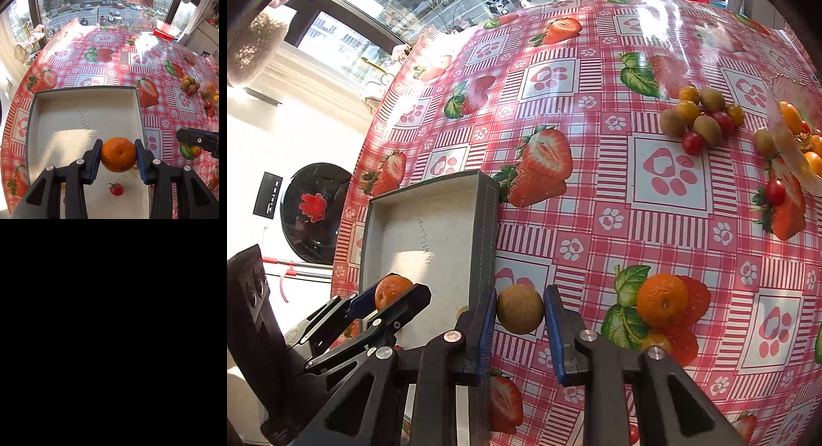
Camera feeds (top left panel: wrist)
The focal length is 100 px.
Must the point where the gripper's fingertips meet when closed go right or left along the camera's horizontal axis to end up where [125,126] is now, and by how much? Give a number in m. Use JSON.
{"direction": "right", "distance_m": 0.020}

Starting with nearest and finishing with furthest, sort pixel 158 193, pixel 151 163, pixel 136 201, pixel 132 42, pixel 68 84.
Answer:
1. pixel 158 193
2. pixel 151 163
3. pixel 136 201
4. pixel 68 84
5. pixel 132 42

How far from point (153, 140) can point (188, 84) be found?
211 millimetres

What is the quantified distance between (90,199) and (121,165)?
124 mm

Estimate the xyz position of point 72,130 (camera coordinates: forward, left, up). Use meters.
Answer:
(0.181, 0.069, -0.038)

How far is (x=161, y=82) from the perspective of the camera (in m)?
0.251

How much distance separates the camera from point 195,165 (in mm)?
158

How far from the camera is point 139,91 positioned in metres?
0.232

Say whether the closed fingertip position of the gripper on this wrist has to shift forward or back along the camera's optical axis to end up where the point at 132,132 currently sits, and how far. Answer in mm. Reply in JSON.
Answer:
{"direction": "forward", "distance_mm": 58}

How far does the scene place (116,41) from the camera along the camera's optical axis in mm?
326

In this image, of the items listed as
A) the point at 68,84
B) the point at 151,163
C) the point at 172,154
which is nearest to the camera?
the point at 151,163

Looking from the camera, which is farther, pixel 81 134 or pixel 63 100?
pixel 63 100

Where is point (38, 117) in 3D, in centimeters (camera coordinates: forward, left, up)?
(18.4, 15.1, -1.5)

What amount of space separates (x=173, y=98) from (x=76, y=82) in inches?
9.70

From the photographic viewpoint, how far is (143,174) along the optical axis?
2.57 inches

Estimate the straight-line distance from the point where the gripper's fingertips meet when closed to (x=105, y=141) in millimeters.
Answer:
54

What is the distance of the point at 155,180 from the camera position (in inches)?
2.30

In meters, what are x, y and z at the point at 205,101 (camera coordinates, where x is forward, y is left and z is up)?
(0.239, -0.323, 0.033)

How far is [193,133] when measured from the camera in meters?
0.095

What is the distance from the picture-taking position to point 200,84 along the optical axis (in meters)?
0.271

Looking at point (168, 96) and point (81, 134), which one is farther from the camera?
point (168, 96)

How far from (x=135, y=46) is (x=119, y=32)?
0.134m

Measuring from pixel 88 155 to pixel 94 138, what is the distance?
0.294 ft

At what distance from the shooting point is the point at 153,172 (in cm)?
6.4

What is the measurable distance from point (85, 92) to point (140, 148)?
0.146 meters

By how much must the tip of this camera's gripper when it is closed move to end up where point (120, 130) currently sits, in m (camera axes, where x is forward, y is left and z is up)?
(0.059, -0.009, 0.003)

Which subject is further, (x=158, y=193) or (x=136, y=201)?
(x=136, y=201)
